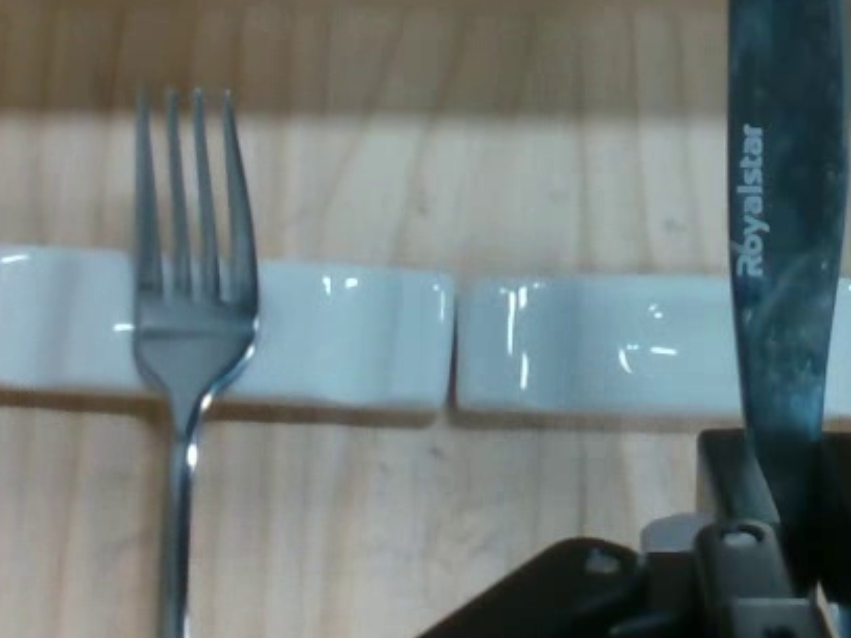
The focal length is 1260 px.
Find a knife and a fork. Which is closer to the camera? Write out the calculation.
Knife: at (778, 170), depth ≈ 17.4 cm
Fork: at (193, 316), depth ≈ 29.0 cm
Depths: 17.4 < 29.0
Closer to the camera: knife
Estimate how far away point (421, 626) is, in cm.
28.7
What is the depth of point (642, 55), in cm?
32.9
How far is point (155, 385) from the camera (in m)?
0.287
